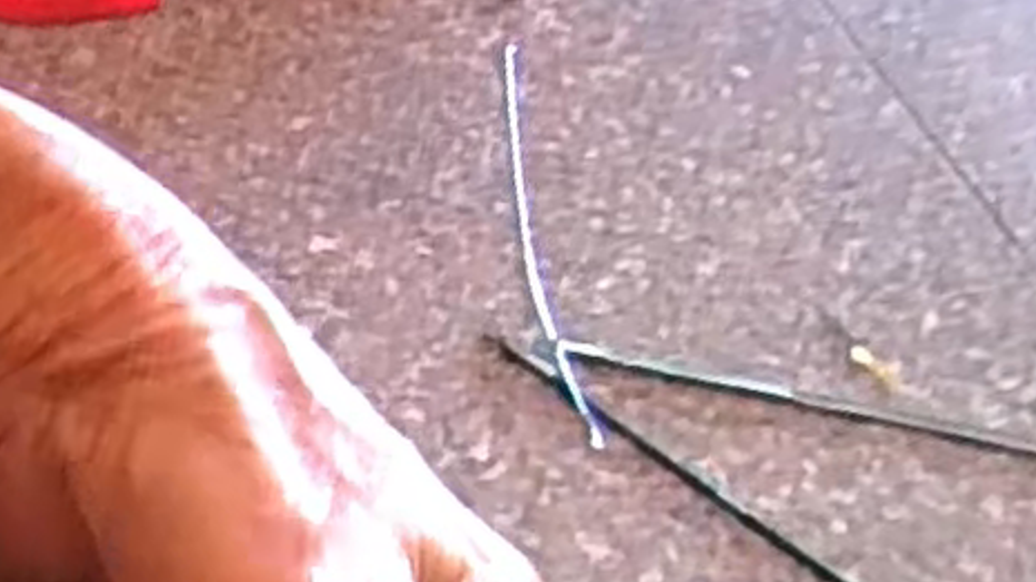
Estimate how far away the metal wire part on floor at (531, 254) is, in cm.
50.8
